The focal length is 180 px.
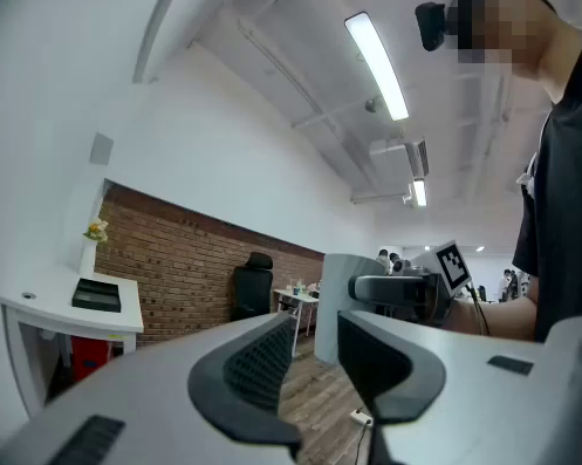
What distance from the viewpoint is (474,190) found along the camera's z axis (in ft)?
9.229

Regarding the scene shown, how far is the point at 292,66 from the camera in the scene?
163.0 cm

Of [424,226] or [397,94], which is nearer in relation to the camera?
[397,94]

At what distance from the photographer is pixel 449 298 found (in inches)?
7.11

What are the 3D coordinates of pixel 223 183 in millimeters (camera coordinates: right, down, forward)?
(-681, -485, 1697)

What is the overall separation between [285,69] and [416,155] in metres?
2.007

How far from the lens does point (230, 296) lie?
6.159 feet

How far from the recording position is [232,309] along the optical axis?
1.887 meters

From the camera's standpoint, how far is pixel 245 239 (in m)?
2.043

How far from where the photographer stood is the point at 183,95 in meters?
1.300

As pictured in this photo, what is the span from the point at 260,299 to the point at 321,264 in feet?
5.022

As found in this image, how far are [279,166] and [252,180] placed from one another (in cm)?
48.9

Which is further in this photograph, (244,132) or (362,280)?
(244,132)

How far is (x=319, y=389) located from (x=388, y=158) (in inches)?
114.13

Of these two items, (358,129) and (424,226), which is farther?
(424,226)

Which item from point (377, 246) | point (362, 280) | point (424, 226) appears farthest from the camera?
point (377, 246)

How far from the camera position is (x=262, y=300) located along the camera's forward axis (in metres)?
1.949

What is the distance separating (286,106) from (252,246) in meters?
1.933

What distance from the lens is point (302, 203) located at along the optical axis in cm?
258.4

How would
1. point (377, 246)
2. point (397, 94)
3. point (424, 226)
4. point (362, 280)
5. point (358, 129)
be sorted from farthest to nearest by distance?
point (377, 246) → point (424, 226) → point (358, 129) → point (397, 94) → point (362, 280)

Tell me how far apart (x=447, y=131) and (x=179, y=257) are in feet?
12.628

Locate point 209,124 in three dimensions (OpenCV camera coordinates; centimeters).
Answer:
(-83.2, -105.0, 153.3)

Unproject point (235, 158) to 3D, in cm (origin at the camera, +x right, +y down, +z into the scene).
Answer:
(-59.7, -77.9, 178.7)
